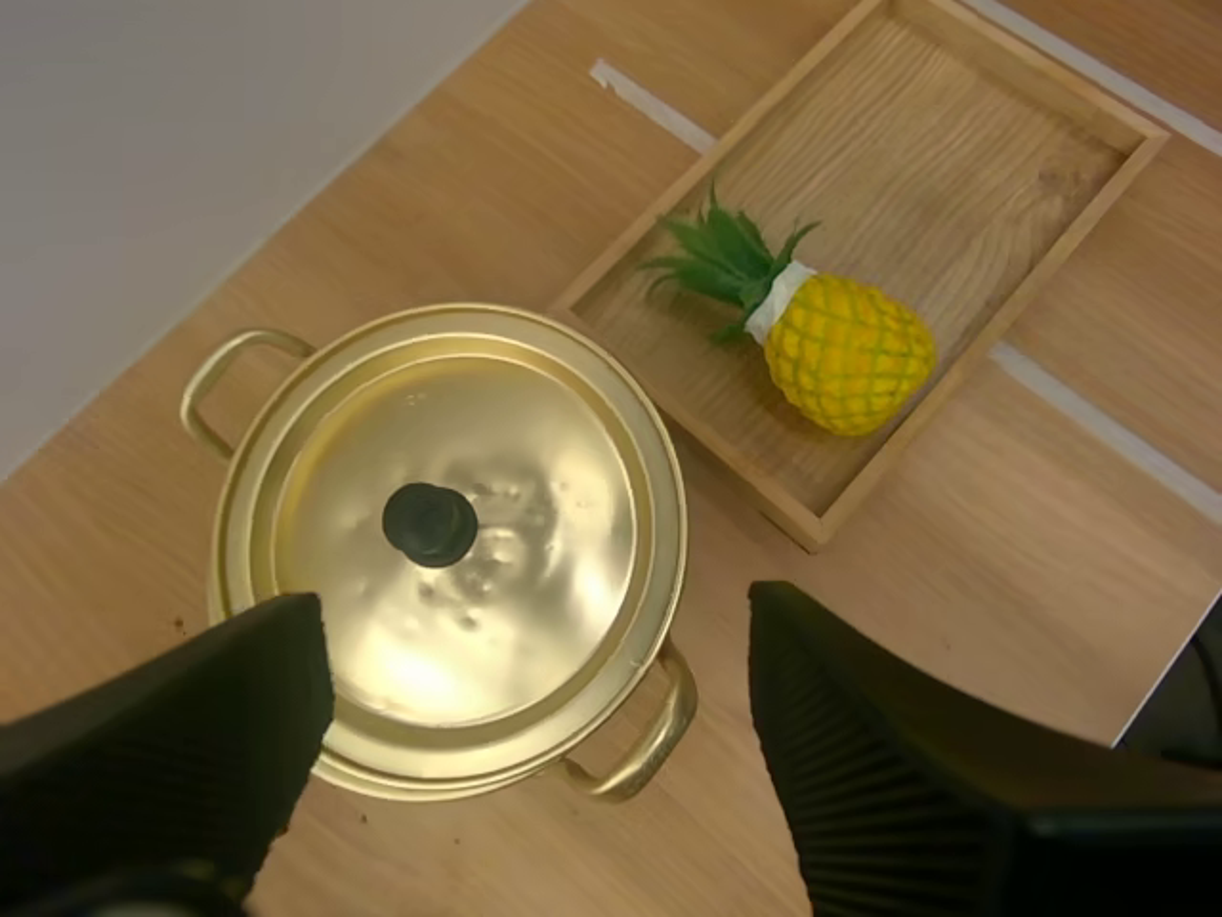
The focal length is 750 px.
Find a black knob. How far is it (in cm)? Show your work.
Location: (430, 524)
Endpoints: (382, 514), (473, 536)
Size in pixels = sqrt((473 - 382)^2 + (536 - 514)^2) = 94 px
Real size: about 3.2 cm
Depth = focal length * real size / size in pixels = 750 * 3.2 / 94 = 25.5 cm
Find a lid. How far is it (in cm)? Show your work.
Location: (461, 476)
Endpoints: (335, 345), (580, 736)
Size in pixels = sqrt((580 - 335)^2 + (736 - 345)^2) = 461 px
Real size: about 16.7 cm
Depth = focal length * real size / size in pixels = 750 * 16.7 / 461 = 27.2 cm
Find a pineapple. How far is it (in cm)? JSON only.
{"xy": [846, 352], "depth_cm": 28.3}
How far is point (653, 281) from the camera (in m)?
0.356
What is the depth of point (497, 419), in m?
0.271
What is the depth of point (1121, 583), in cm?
31.8
